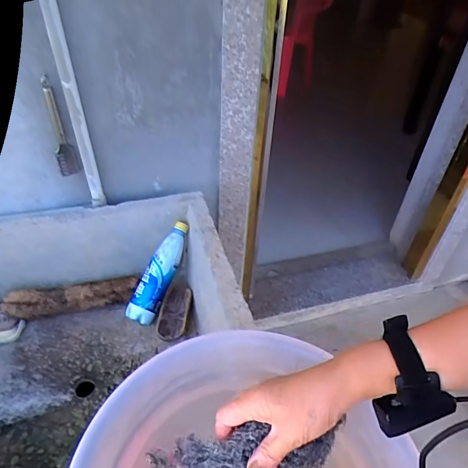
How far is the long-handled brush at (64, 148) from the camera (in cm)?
75.2
